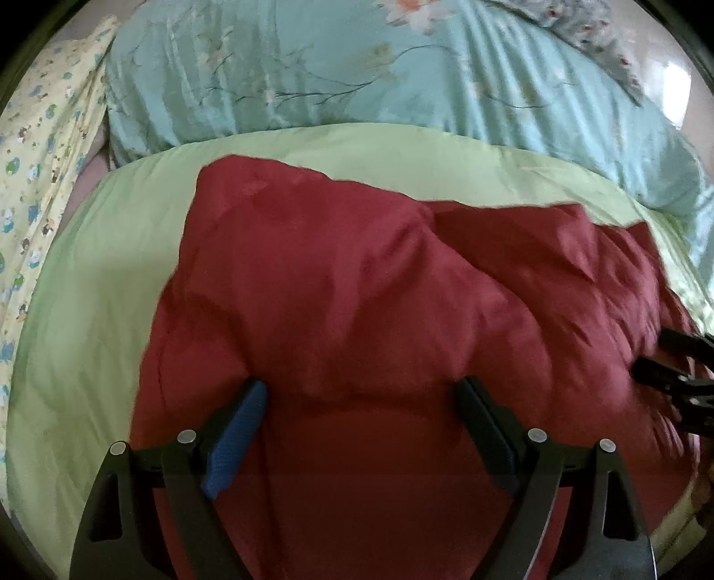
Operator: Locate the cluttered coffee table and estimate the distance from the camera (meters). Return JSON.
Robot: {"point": null, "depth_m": null}
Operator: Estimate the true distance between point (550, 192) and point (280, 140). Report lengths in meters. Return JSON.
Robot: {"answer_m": 0.499}
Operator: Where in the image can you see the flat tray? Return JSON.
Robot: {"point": null}
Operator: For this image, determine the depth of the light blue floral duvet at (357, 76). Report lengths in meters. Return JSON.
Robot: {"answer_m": 0.345}
